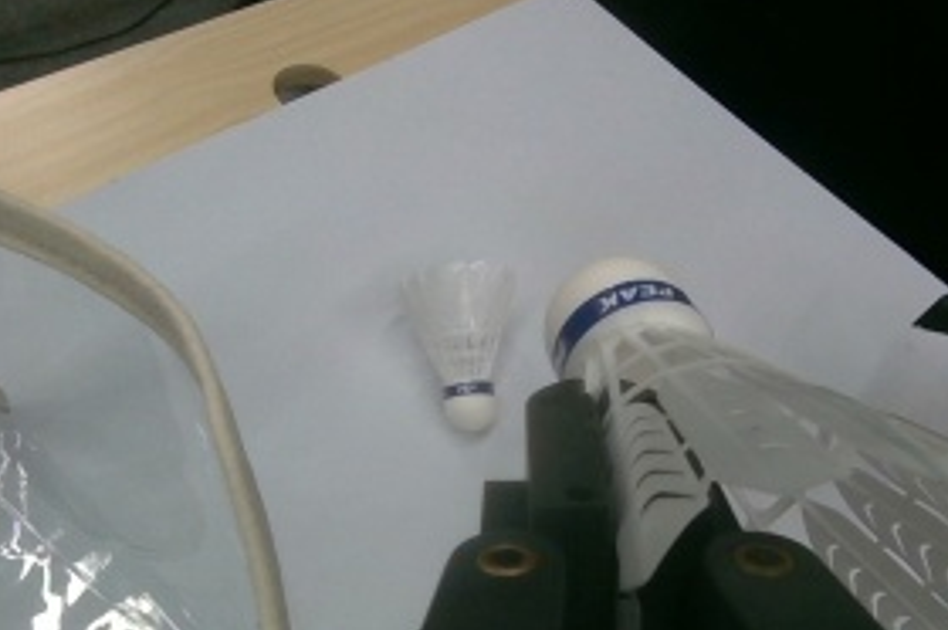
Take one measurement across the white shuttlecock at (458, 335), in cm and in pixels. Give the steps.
Real span ≈ 8.1 cm
Opposite edges: (458, 262), (458, 428)
Span in the image = 428 − 262 = 166 px
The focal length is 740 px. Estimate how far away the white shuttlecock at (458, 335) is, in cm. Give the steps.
Distance from the camera = focal length × real span ÷ span in the image = 740 × 8.1 ÷ 166 = 36.1 cm
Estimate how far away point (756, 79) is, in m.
0.687
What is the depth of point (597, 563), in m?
0.080
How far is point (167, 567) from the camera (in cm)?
30.8
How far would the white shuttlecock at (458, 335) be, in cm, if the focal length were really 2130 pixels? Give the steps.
Distance from the camera = focal length × real span ÷ span in the image = 2130 × 8.1 ÷ 166 = 103.9 cm
